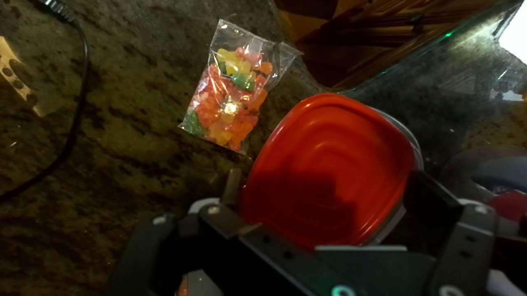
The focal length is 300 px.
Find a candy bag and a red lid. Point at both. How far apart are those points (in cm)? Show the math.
Candy bag: pixel (249, 60), depth ≈ 31.7 cm
Red lid: pixel (324, 189), depth ≈ 30.2 cm
Offset across the image ≈ 15.4 cm
Depth offset = 31.7 - 30.2 = 1.5 cm
Total distance = √(offset across the image² + depth offset²) = √(15.4² + 1.5²) = 15.5 cm
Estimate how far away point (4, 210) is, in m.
0.36
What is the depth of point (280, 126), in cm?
26.7
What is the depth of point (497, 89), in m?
0.40
